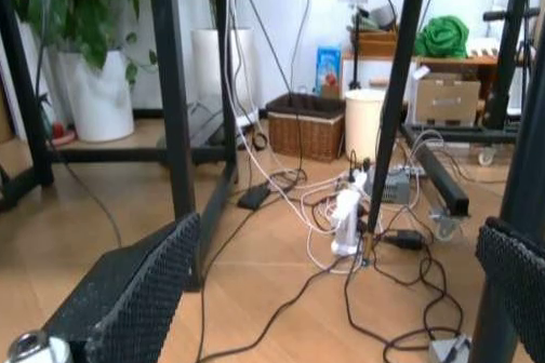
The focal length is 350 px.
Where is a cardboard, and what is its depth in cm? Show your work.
Pixel: (447, 99)
Opposite edges: (415, 97), (477, 101)
Size in the image = √((477 - 415)² + (101 - 97)²) = 62 px
Physical size ≈ 36.4 cm
Depth = focal length × physical size / size in the image = 350 × 36.4 / 62 = 205.5 cm
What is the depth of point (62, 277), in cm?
110.7
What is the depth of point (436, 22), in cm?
219.6
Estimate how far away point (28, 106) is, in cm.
151.7
